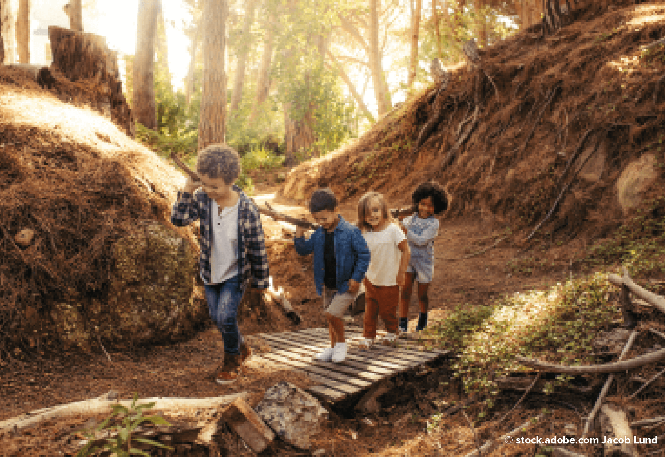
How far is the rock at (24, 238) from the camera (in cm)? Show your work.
Endpoints: (14, 237), (33, 237)
Physical size ≈ 17.8 cm
Size in the image = 33 − 14 = 19 px
Focal length ≈ 500 px
Distance from the camera = focal length × physical size ÷ size in the image = 500 × 17.8 ÷ 19 = 468.4 cm
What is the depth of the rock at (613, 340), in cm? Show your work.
Endpoints: (593, 352), (633, 330)
Physical size ≈ 36.5 cm
Size in the image = √((633 − 593)² + (352 − 330)²) = 46 px
Distance from the camera = focal length × physical size ÷ size in the image = 500 × 36.5 ÷ 46 = 396.7 cm
